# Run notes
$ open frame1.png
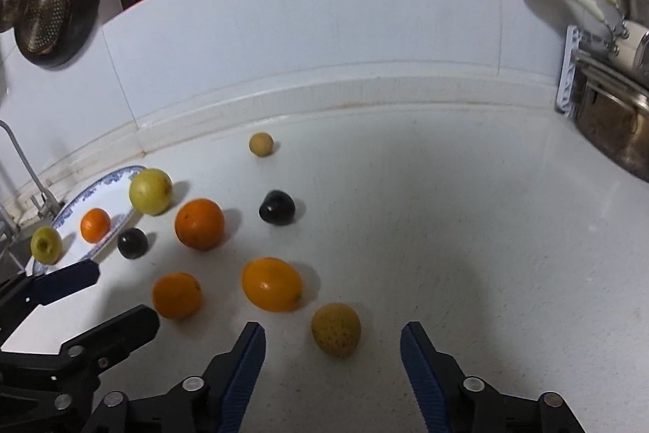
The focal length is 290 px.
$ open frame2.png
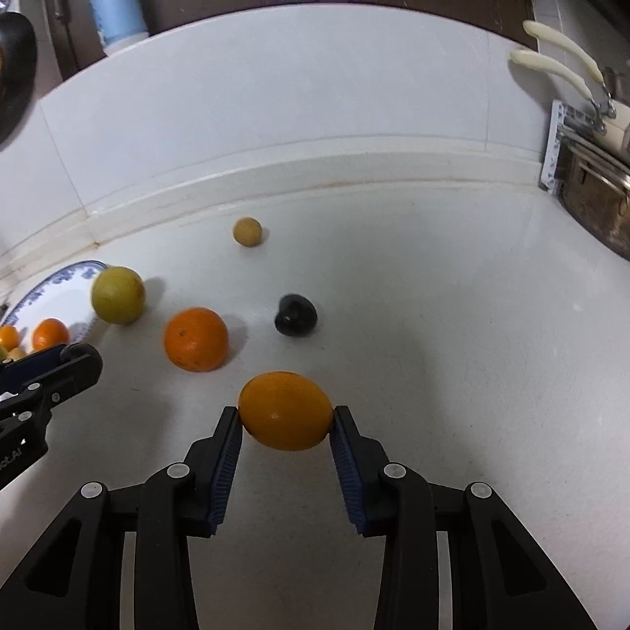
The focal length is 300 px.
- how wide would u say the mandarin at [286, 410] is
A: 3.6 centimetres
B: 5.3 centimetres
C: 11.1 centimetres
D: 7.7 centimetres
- A: 3.6 centimetres
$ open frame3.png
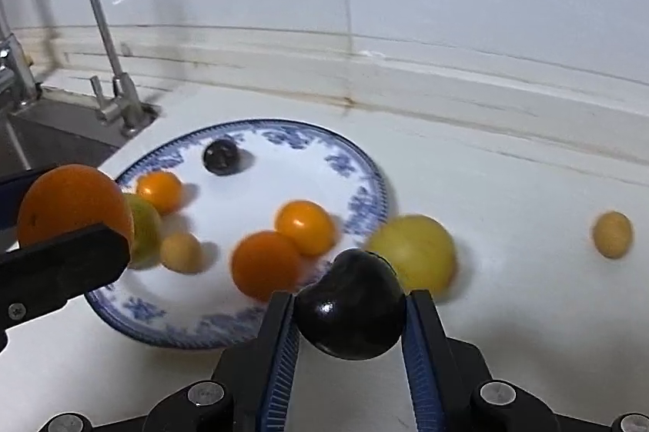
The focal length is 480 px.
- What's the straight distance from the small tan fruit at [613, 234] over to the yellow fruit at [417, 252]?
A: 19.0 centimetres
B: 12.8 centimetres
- B: 12.8 centimetres
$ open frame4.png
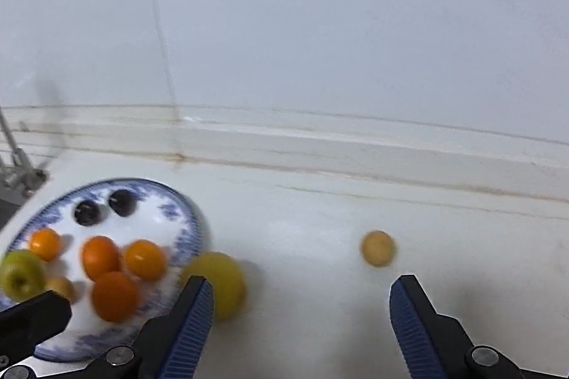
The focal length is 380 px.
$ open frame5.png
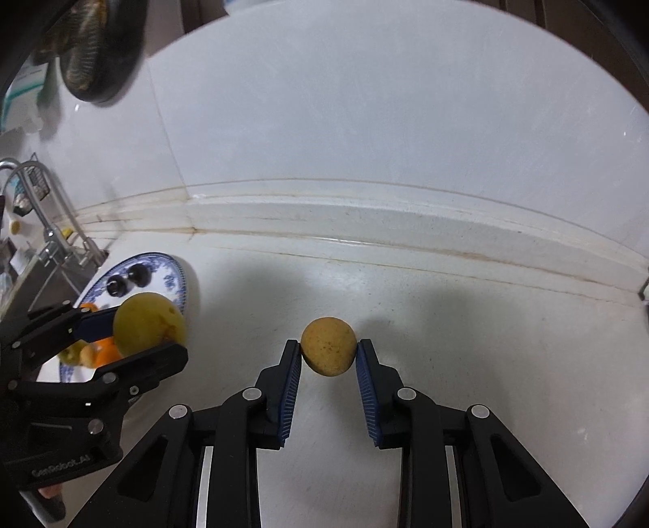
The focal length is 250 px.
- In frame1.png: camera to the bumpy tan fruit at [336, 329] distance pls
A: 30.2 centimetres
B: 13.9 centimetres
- B: 13.9 centimetres
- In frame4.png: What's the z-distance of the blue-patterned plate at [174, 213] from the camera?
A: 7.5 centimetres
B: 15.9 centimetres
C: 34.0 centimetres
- C: 34.0 centimetres
